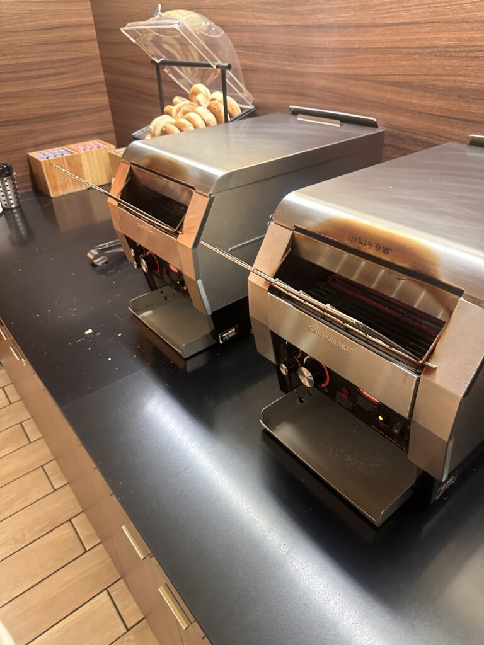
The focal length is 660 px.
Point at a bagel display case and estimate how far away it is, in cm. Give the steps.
Pixel: (192, 61)
Edge pixels: (145, 20), (247, 114)
Span in pixels = √((247 − 145)² + (114 − 20)²) = 139 px
Physical span ≈ 31.7 cm
Depth = focal length × physical span ÷ span in pixels = 660 × 31.7 ÷ 139 = 150.5 cm
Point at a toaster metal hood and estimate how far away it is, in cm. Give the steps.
Pixel: (247, 150)
Edge pixels: (123, 158), (382, 135)
Span in pixels = √((382 − 123)² + (158 − 135)²) = 260 px
Physical span ≈ 45.6 cm
Depth = focal length × physical span ÷ span in pixels = 660 × 45.6 ÷ 260 = 115.8 cm
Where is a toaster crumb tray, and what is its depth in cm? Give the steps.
Pixel: (342, 453)
Edge pixels: (275, 401), (405, 499)
Span in pixels = √((405 − 275)² + (499 − 401)²) = 163 px
Physical span ≈ 24.6 cm
Depth = focal length × physical span ÷ span in pixels = 660 × 24.6 ÷ 163 = 99.6 cm
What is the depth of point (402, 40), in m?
1.20
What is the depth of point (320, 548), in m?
0.91
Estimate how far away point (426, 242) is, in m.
0.82
